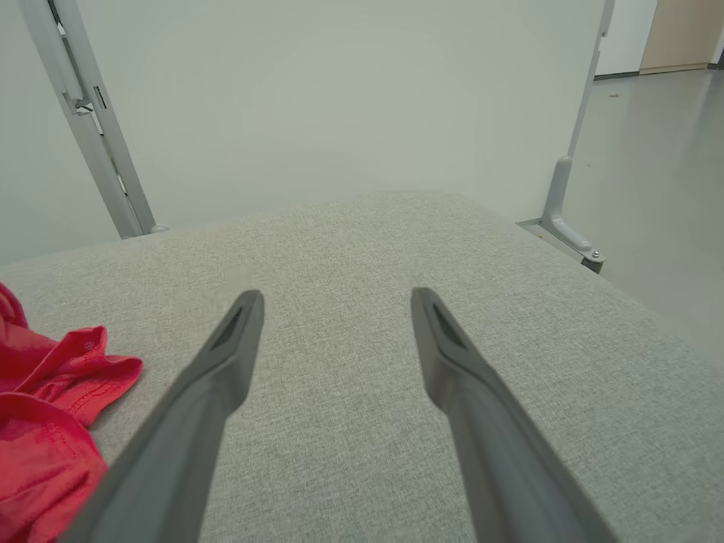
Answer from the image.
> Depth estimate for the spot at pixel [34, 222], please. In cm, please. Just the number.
61
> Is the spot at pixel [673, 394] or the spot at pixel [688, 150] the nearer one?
spot at pixel [673, 394]
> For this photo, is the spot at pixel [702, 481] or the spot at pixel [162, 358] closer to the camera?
spot at pixel [702, 481]
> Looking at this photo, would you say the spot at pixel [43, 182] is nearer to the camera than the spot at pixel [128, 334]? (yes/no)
no
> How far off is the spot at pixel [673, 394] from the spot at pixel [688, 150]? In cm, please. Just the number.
275
